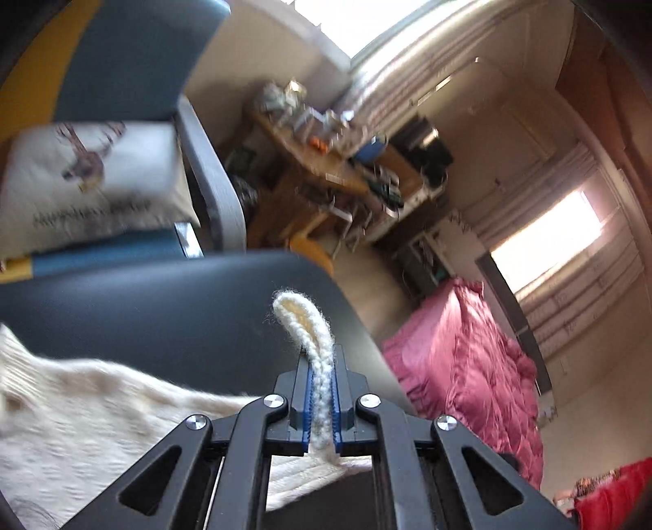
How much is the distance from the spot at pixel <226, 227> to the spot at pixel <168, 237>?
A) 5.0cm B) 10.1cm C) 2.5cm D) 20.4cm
D

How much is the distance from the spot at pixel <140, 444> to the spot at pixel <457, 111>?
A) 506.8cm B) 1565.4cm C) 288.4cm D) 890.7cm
C

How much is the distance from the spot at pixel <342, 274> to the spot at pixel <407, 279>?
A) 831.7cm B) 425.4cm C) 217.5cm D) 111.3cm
D

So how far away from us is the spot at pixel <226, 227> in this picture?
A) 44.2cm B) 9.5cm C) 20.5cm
A

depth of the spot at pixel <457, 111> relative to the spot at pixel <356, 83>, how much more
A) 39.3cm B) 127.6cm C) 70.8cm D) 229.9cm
C

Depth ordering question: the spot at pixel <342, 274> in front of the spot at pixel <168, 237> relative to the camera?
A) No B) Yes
A

